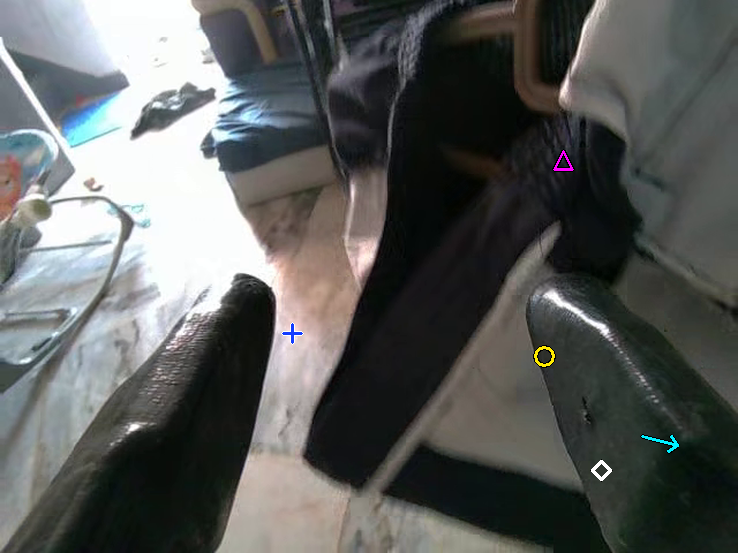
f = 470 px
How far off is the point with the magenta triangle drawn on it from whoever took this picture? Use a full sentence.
In camera coordinates, the point with the magenta triangle drawn on it has a depth of 133 millimeters.
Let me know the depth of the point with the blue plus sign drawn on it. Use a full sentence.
The depth of the point with the blue plus sign drawn on it is 1005 millimeters.
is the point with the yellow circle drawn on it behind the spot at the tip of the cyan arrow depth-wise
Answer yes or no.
Yes.
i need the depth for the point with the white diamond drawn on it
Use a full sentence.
The depth of the point with the white diamond drawn on it is 72 millimeters.
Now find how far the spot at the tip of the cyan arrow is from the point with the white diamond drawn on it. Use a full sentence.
Between the point with the white diamond drawn on it and the spot at the tip of the cyan arrow, the distance is 19 millimeters.
